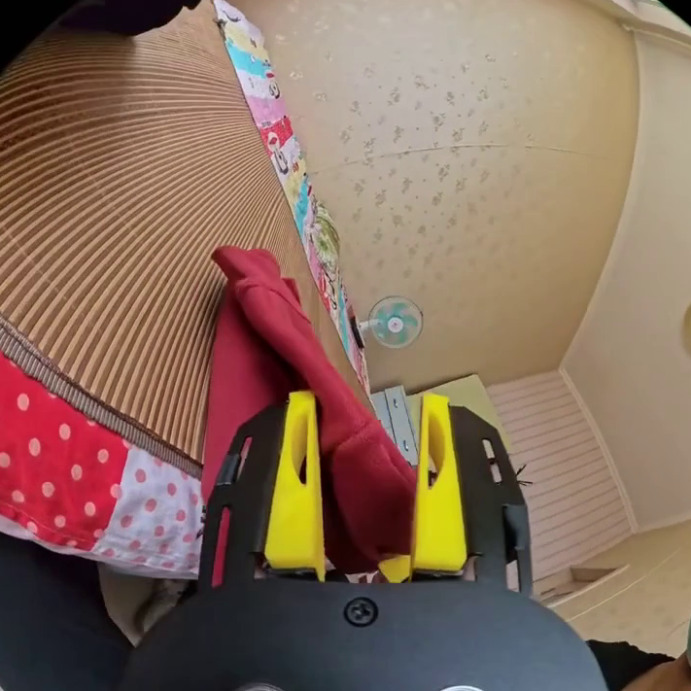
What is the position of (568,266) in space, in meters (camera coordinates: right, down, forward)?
(2.581, -1.076, 2.552)

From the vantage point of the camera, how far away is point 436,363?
358.8 cm

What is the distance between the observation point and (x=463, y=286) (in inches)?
109.04

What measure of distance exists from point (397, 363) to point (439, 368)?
0.651 meters

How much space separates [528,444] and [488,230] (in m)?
2.946

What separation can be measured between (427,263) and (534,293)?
1499 millimetres

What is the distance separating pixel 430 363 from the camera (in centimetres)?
357.3

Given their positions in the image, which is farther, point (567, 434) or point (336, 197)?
point (567, 434)

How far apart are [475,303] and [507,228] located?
93.5cm

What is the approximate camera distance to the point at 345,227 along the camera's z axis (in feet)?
7.487

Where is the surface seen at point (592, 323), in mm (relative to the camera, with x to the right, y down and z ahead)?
(3523, -512, 2971)

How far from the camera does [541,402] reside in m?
3.547

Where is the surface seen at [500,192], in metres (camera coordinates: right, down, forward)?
(1.323, -1.434, 2.039)

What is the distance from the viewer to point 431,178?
199.1cm

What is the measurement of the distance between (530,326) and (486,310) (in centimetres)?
85.5

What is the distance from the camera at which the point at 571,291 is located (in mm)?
2796

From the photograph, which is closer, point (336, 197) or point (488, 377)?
point (336, 197)

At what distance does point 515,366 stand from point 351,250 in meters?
3.179

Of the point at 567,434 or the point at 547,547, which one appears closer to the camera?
the point at 547,547

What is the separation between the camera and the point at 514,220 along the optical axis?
7.291 feet

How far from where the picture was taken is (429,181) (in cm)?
201.0
